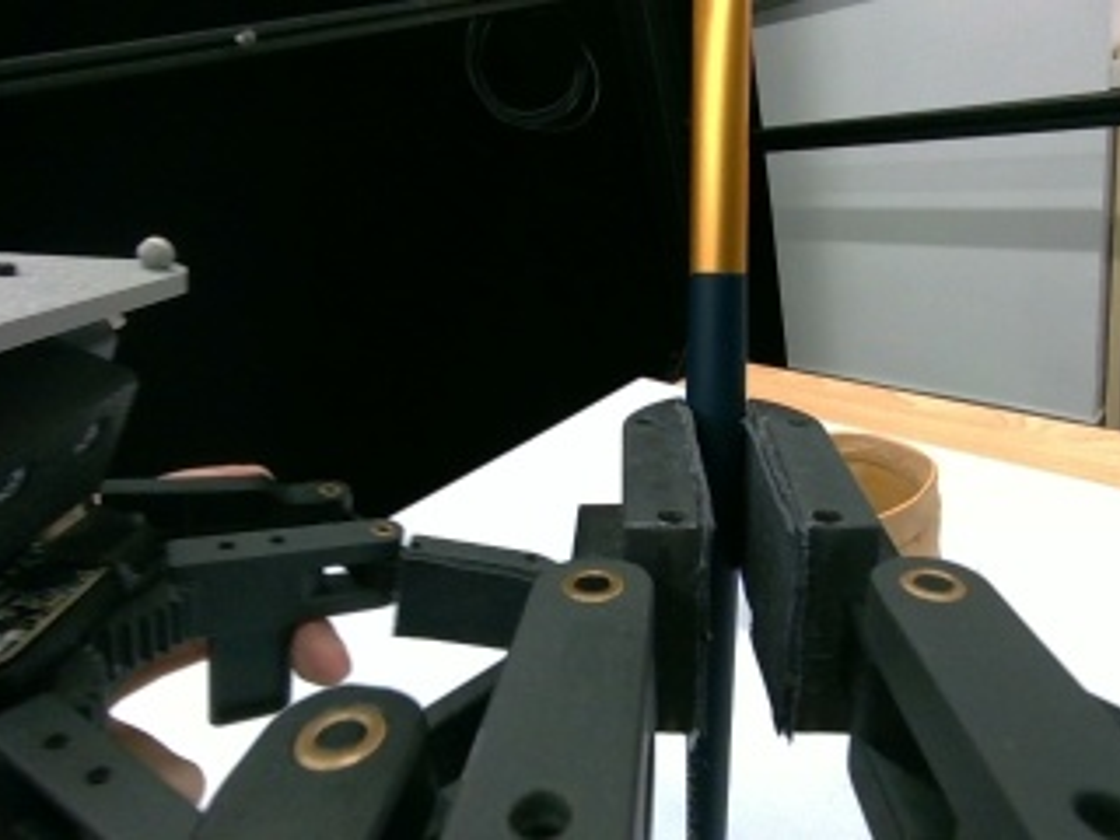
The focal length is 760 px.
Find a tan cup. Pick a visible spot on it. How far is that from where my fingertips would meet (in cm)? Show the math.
Where the fingertips would meet: at (709, 463), depth: about 11.2 cm
Tan cup: at (894, 470), depth: about 34.5 cm
Forward = object depth - fingertip depth = 34.5 - 11.2 = 23.3 cm
Right of the fingertips: about 10.2 cm
Down from the fingertips: about 1.7 cm
Total distance = sqrt(forward^2 + right^2 + down^2) = sqrt(23.3^2 + 10.2^2 + 1.7^2) = 25.5 cm
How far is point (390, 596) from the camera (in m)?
0.176
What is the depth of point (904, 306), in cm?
158.8
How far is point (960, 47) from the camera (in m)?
1.296
